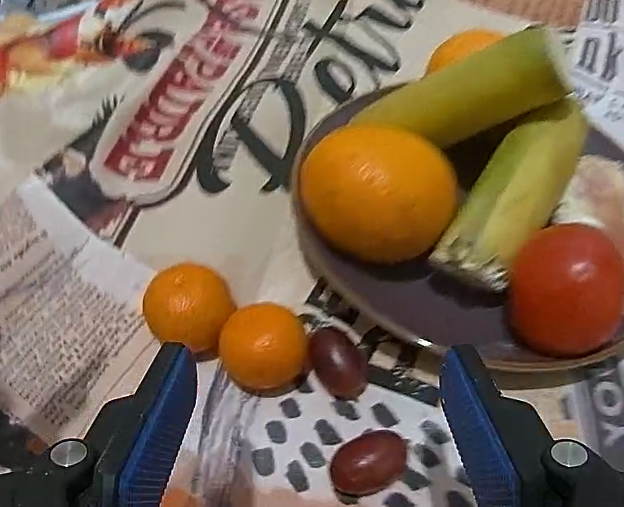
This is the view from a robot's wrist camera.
Question: Which object, the tomato at 568,286 or the printed tablecloth at 20,246, has more distance to the camera? Tell me briefly.
Answer: The printed tablecloth is the more distant one.

Question: What's the range from the camera to the dark plate at 411,324, in centimeters? Tell me briefly.
Answer: Its depth is about 18.3 centimeters.

Question: the dark red grape-like fruit at 338,360 or the spot at 169,257 nearer to camera
Tell me briefly.
Answer: The nearer one is the dark red grape-like fruit at 338,360.

Question: Need depth of the spot at 242,25 from the camera. [centimeters] Tell me briefly.
Answer: 36.7 centimeters or so.

